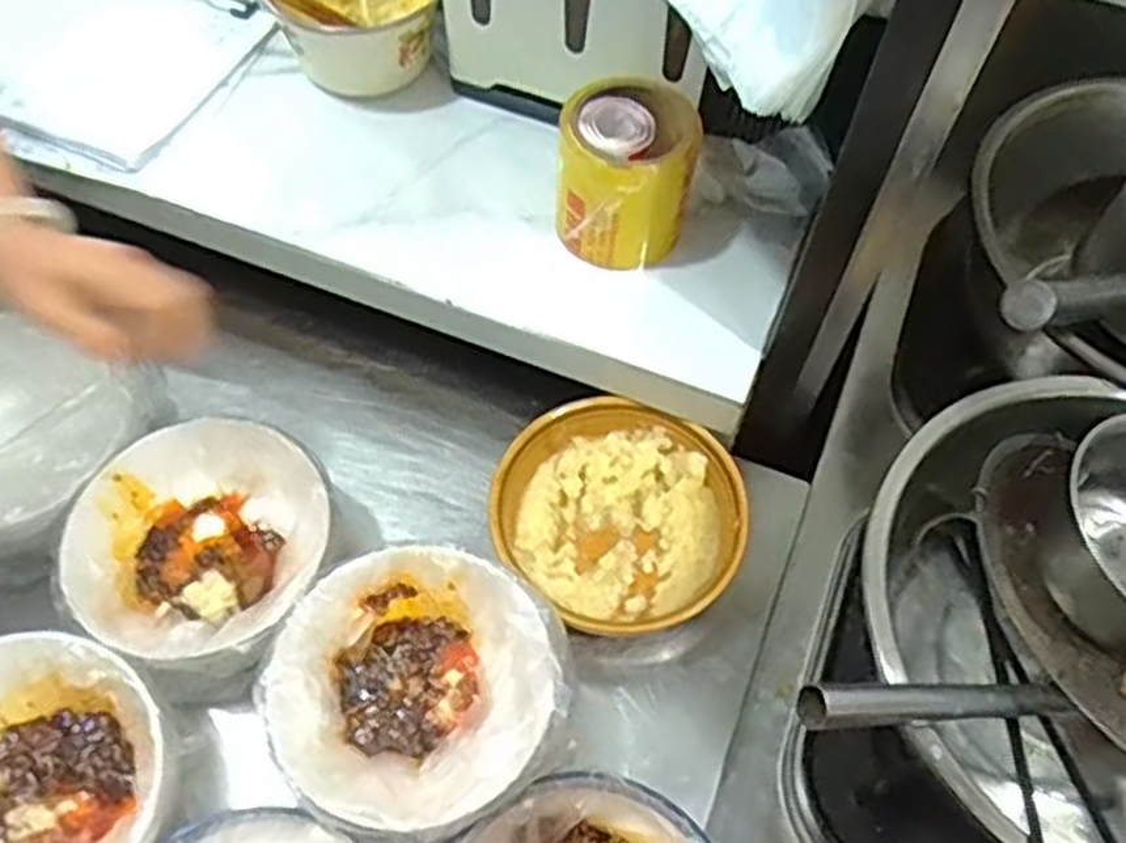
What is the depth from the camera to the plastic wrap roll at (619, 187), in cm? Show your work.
Edges: (626, 76), (626, 271)
True size across the view ≈ 13.8 cm
Apparent size = 271 − 76 = 195 px
Focal length ≈ 950 px
Distance = focal length × true size ÷ apparent size = 950 × 13.8 ÷ 195 = 67.2 cm
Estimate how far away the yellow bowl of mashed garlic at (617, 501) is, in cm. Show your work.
Edges: (488, 512), (749, 512)
True size across the view ≈ 18.8 cm
Apparent size = 749 − 488 = 261 px
Distance = focal length × true size ÷ apparent size = 950 × 18.8 ÷ 261 = 68.4 cm
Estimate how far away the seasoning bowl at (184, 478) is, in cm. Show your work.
Edges: (271, 426), (124, 657)
True size across the view ≈ 18.7 cm
Apparent size = √((271 − 124)² + (657 − 426)²) = 274 px
Distance = focal length × true size ÷ apparent size = 950 × 18.7 ÷ 274 = 64.8 cm
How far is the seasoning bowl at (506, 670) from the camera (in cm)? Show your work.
Edges: (254, 692), (573, 692)
True size across the view ≈ 20.2 cm
Apparent size = 573 − 254 = 319 px
Distance = focal length × true size ÷ apparent size = 950 × 20.2 ÷ 319 = 60.2 cm
